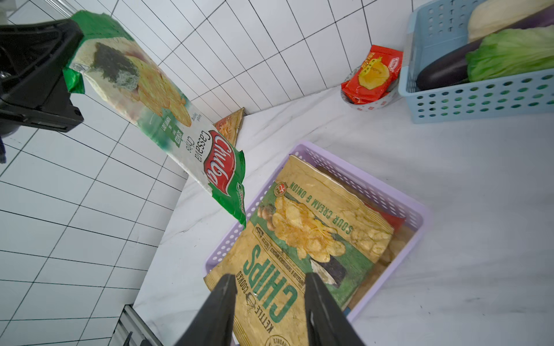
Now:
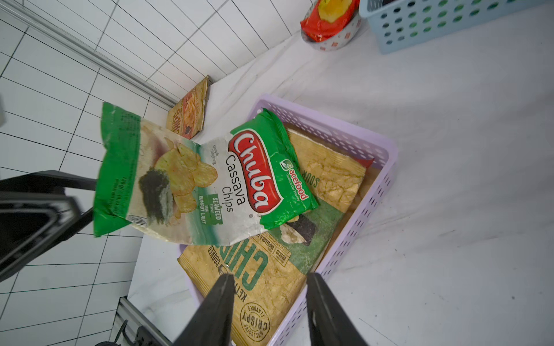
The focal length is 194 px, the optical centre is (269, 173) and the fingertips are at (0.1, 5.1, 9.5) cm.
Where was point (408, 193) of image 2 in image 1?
[434, 254]
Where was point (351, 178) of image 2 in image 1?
[381, 232]
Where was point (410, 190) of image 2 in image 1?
[436, 252]
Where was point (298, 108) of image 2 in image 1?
[335, 159]
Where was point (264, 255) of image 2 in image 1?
[294, 290]
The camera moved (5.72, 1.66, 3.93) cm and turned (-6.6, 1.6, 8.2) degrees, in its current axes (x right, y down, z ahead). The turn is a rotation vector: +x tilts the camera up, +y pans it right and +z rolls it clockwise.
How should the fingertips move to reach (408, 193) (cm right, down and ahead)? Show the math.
Same point in image 1: (434, 254)
Lens distortion: small
Corrected for the turn = (434, 254) rotated by (6.6, -1.6, -8.2) degrees = (427, 205)
Disparity in x = 427 − 408 = 19 px
Pixels from centre = 427 − 269 = 158 px
Depth = (focal length × move right − pixels from centre × move ahead) / disparity = (194 × 5.72 − 158 × 3.93) / 19 = (1109.68 − 620.94) / 19 = 488.74 / 19 = 25.7 cm
Right of the camera ≈ 18.5 cm
Down from the camera ≈ 2.5 cm
From the fingertips = (right, down, depth) − fingertips = (18.5, 2.5, 25.7) − (0.1, 5.1, 9.5) = (18.4, -2.6, 16.2) cm
If I closed now, would that point be between the fingertips? no
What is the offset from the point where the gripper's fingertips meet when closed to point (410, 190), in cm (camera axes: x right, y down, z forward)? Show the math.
Same point in image 1: (436, 252)
Lens distortion: small
Corrected for the turn = (436, 252) rotated by (6.6, -1.6, -8.2) degrees = (429, 203)
Disparity in x = 429 − 410 = 19 px
Pixels from centre = 429 − 269 = 160 px
Depth = (focal length × move right − pixels from centre × move ahead) / disparity = (194 × 5.72 − 160 × 3.93) / 19 = (1109.68 − 628.8) / 19 = 480.88 / 19 = 25.3 cm
Right of the camera = (x − centre x) × depth / focal length = (410 − 269) × 25.3 / 194 = 18.4 cm
Down from the camera = (y − centre y) × depth / focal length = (190 − 173) × 25.3 / 194 = 2.2 cm
From the fingertips = (right, down, depth) − fingertips = (18.4, 2.2, 25.3) − (0.1, 5.1, 9.5) = (18.3, -2.9, 15.8) cm
If I closed now, would that point be between the fingertips? no
